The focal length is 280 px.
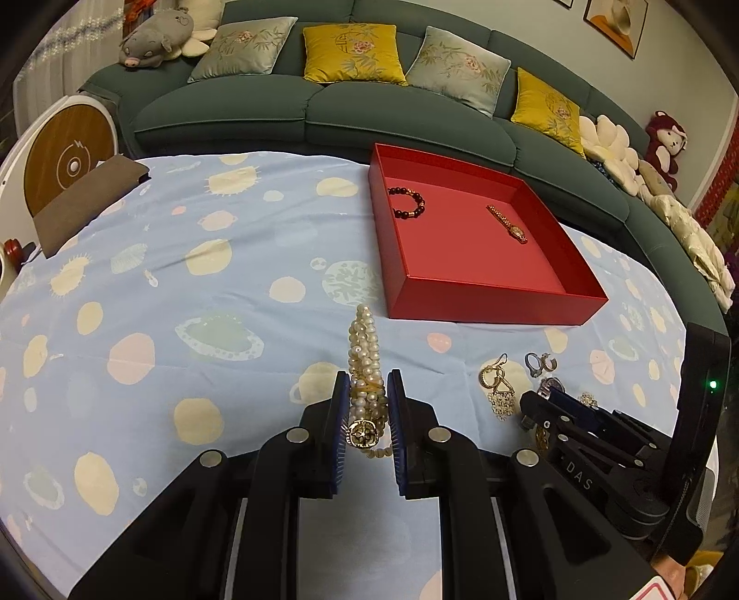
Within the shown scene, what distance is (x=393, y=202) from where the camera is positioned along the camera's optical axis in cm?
32.8

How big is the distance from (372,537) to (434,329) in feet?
0.527

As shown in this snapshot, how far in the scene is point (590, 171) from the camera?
0.847 metres

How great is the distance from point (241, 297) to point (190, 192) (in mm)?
194

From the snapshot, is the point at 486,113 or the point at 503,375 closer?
the point at 503,375

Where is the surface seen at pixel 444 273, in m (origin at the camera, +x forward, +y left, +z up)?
(0.269, -0.071, 0.035)

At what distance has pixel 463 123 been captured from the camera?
769 mm

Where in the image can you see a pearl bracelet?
(364, 355)

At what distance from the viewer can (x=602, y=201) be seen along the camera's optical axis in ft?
2.737

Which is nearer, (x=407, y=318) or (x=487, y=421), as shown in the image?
(x=487, y=421)

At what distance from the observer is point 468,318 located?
0.753 ft

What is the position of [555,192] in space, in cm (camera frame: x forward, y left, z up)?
(83.5, -68.5, 43.8)

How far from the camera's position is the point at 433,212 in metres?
0.332

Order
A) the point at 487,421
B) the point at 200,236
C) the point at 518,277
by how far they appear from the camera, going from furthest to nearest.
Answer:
the point at 518,277
the point at 200,236
the point at 487,421

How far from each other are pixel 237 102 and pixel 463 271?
910 mm

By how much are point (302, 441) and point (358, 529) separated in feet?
0.363

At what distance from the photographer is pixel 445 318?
22.7 centimetres

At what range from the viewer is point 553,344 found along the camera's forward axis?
0.243 meters
